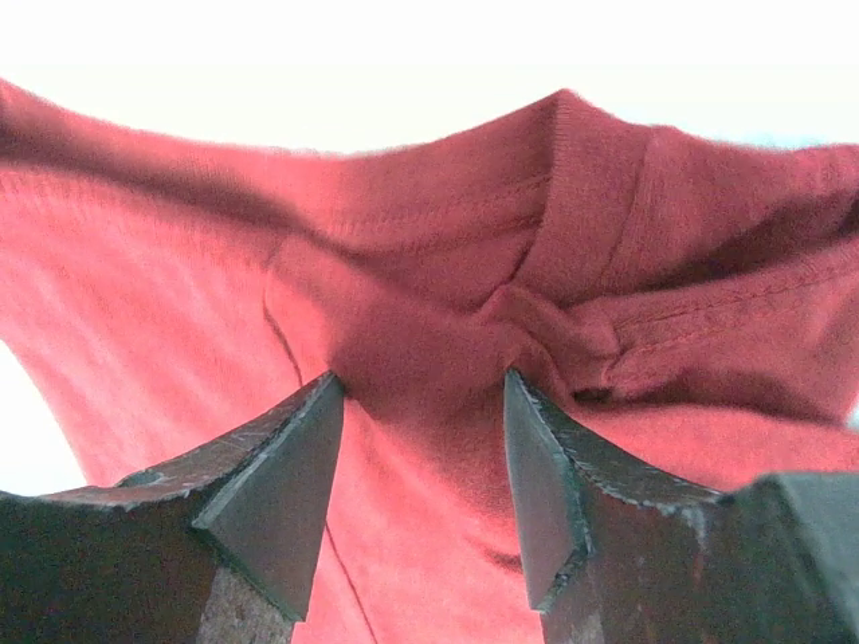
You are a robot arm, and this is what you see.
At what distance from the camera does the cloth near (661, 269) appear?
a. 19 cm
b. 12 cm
b
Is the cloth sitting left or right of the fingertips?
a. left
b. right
b
